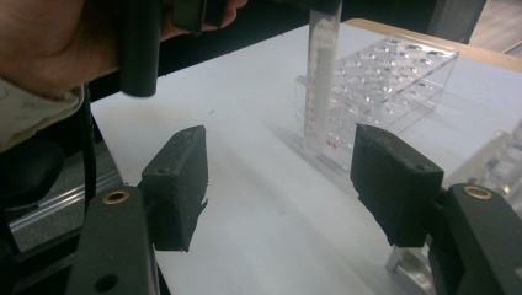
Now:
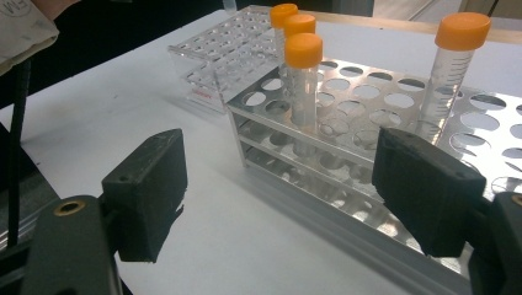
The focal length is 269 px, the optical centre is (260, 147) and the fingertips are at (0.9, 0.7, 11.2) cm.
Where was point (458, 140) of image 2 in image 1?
out of view
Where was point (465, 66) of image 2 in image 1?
out of view
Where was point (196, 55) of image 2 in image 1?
[340, 99]
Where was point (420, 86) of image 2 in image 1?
out of view
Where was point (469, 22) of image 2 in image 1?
out of view
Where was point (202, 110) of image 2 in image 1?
[319, 158]
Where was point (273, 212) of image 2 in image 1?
out of view
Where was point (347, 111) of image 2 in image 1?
out of view
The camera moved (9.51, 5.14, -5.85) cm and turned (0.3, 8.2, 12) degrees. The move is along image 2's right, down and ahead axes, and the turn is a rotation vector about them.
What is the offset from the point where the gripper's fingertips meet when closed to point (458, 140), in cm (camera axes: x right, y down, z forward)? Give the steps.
Match in image 1: out of view, so can't triangulate
Depth ≈ 14.8 cm
Right of the camera = (x − centre x) × depth ÷ focal length = (458 − 260) × 14.8 ÷ 269 = 10.9 cm
Down from the camera = (y − centre y) × depth ÷ focal length = (140 − 147) × 14.8 ÷ 269 = -0.4 cm
From the fingertips = (right, down, depth) − fingertips = (10.9, -0.4, 14.8) − (0.9, 0.7, 11.2) = (10.0, -1.1, 3.6) cm
Between the fingers? no
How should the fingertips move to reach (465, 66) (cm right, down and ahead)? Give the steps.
Match in image 1: out of view, so can't triangulate
Depth ≈ 14.0 cm
Right of the camera = (x − centre x) × depth ÷ focal length = (465 − 260) × 14.0 ÷ 269 = 10.7 cm
Down from the camera = (y − centre y) × depth ÷ focal length = (66 − 147) × 14.0 ÷ 269 = -4.2 cm
From the fingertips = (right, down, depth) − fingertips = (10.7, -4.2, 14.0) − (0.9, 0.7, 11.2) = (9.8, -4.9, 2.8) cm
Between the fingers? no
